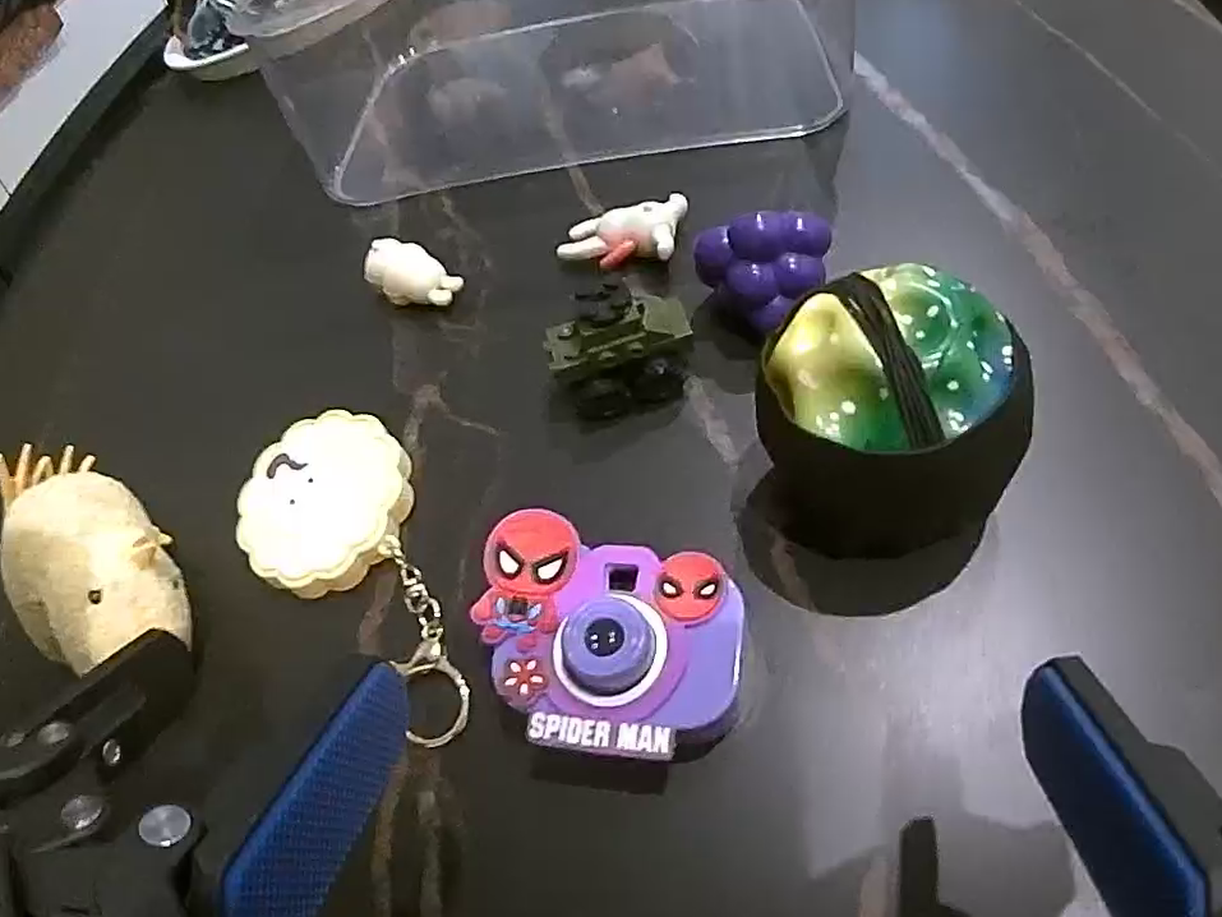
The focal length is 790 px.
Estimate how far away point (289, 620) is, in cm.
19.4
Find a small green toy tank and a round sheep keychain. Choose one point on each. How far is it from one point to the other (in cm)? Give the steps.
Small green toy tank: pixel (618, 356), depth ≈ 20.7 cm
Round sheep keychain: pixel (327, 501), depth ≈ 19.9 cm
Offset in the image plane ≈ 9.1 cm
Depth offset = 20.7 - 19.9 = 0.8 cm
Straight-line distance = sqrt(offset in the image plane^2 + depth offset^2) = sqrt(9.1^2 + 0.8^2) = 9.1 cm
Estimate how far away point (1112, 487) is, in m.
0.192
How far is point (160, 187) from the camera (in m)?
0.342
